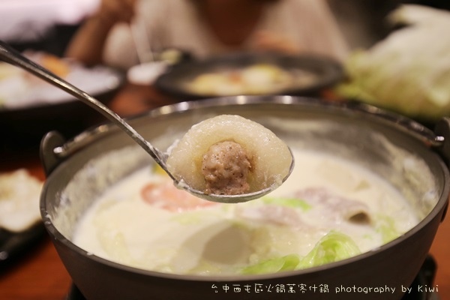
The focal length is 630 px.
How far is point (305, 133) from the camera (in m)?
0.37
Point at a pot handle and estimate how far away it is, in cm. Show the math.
Position in the image: (49, 151)
Edge pixels: (47, 176), (53, 131)
Apparent size = sqrt((53 - 47)**2 + (176 - 131)**2) = 45 px
Actual size ~ 2.1 cm
Distance from the camera = focal length * actual size / apparent size = 630 * 2.1 / 45 = 29.4 cm
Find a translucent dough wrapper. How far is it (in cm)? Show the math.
Position in the image: (239, 133)
Edge pixels: (173, 149), (290, 154)
Apparent size = sqrt((290 - 173)**2 + (154 - 149)**2) = 117 px
Actual size ~ 5.1 cm
Distance from the camera = focal length * actual size / apparent size = 630 * 5.1 / 117 = 27.5 cm
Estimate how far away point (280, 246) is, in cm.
27.9
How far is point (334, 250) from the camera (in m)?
0.25
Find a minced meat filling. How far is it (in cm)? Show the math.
Position in the image: (226, 169)
Edge pixels: (225, 141), (227, 194)
Apparent size = sqrt((227 - 225)**2 + (194 - 141)**2) = 53 px
Actual size ~ 2.3 cm
Distance from the camera = focal length * actual size / apparent size = 630 * 2.3 / 53 = 27.3 cm
